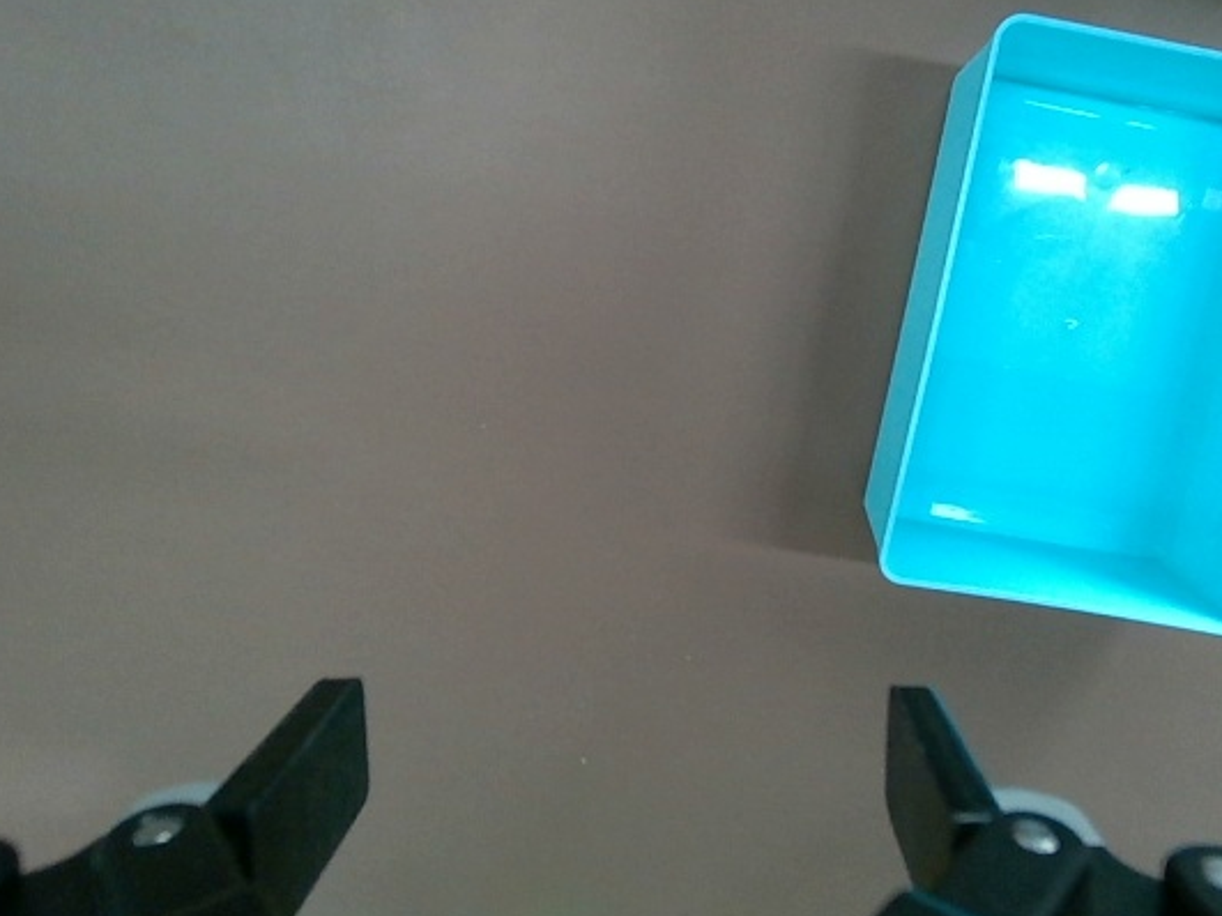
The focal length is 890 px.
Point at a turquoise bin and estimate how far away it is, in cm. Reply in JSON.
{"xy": [1161, 217], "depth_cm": 58.3}
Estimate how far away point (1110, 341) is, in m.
0.596
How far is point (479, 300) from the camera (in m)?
0.589
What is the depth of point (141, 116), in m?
0.568
